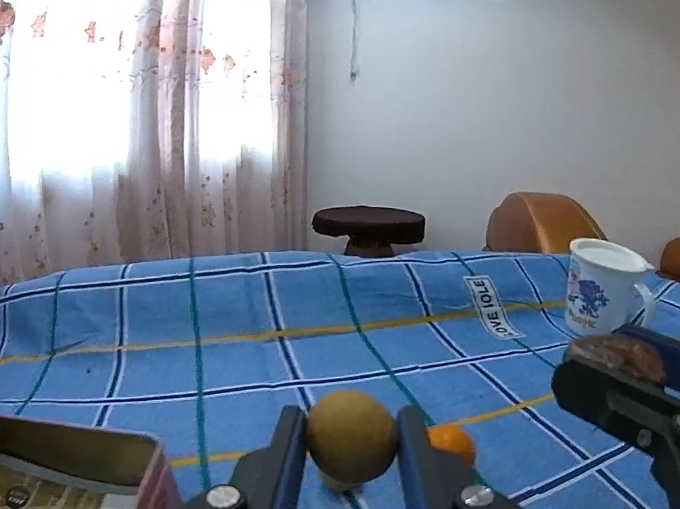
[request] The open metal tin at (x=140, y=447) is how far from the round tan-brown fruit at (x=351, y=437)?
[reply] 138 millimeters
[request] What's the round tan-brown fruit at (x=351, y=437)'s width?
[reply] 25 millimeters
[request] Looking at this photo, what's the depth of the blue checked cloth at (x=241, y=366)?
[reply] 339 millimeters
[request] How far does the white mug at (x=603, y=288) lie from the point of view of this shot?
[reply] 385 millimeters
[request] Which is farther away in this picture, the round tan-brown fruit at (x=351, y=437) or the open metal tin at (x=140, y=447)?
[reply] the open metal tin
